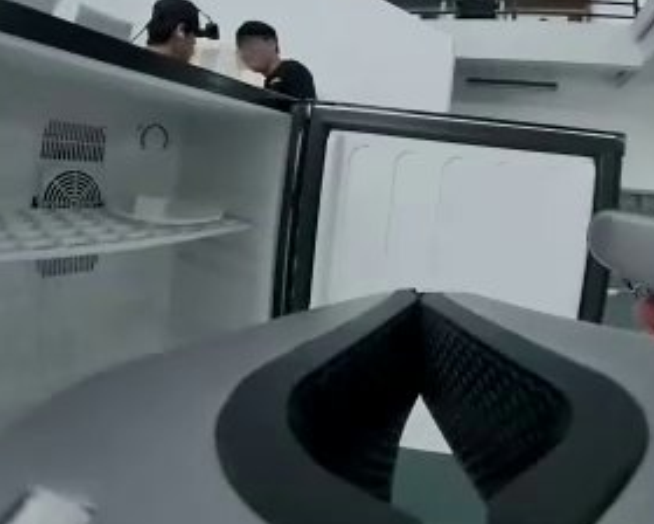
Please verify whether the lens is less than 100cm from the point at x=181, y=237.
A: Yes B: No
A: Yes
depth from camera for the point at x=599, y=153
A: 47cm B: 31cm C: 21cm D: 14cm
B: 31cm
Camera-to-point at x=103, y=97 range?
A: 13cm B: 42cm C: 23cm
B: 42cm
